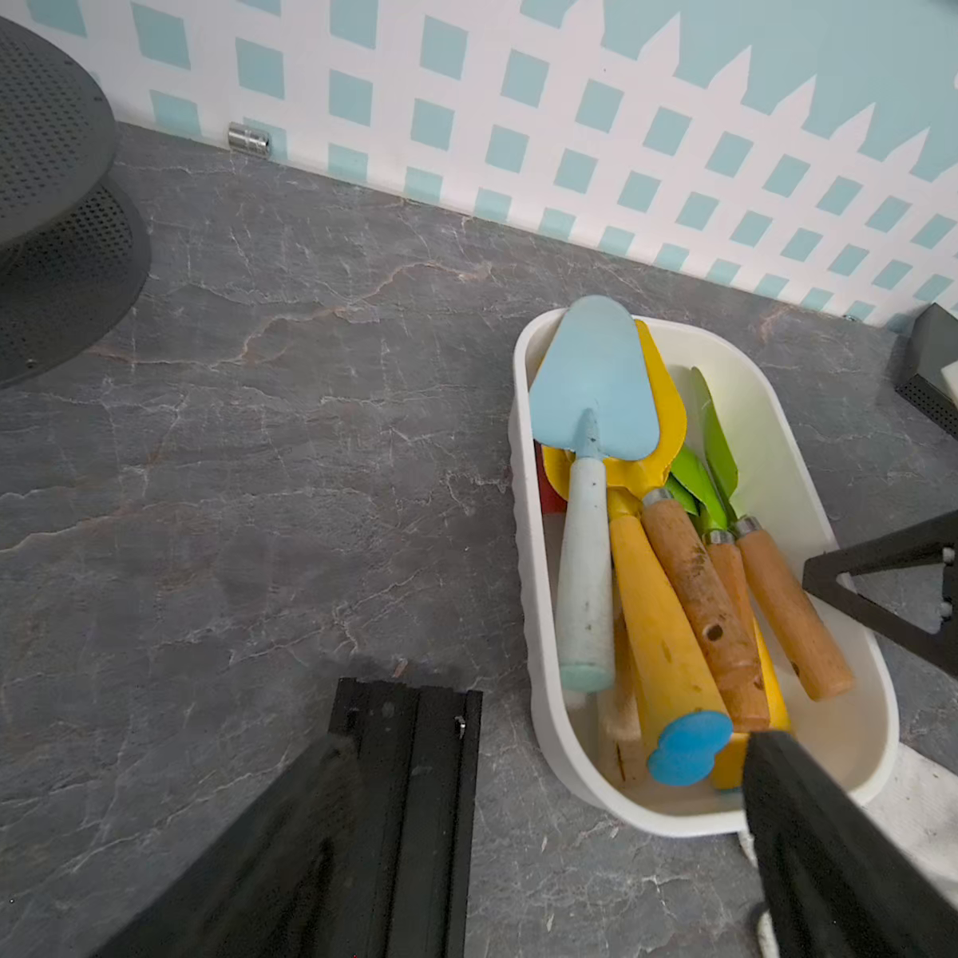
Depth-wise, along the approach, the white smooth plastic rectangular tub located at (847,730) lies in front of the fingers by 10 centimeters.
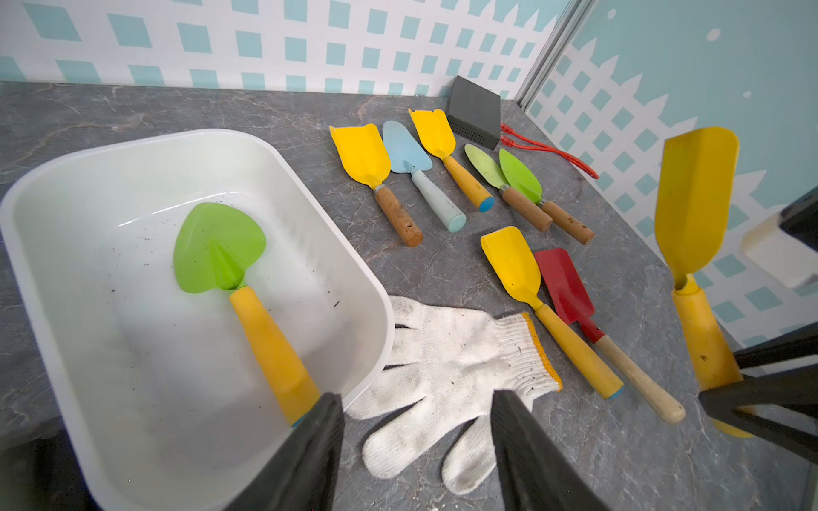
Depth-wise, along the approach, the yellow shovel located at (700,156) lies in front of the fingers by 11 centimeters.
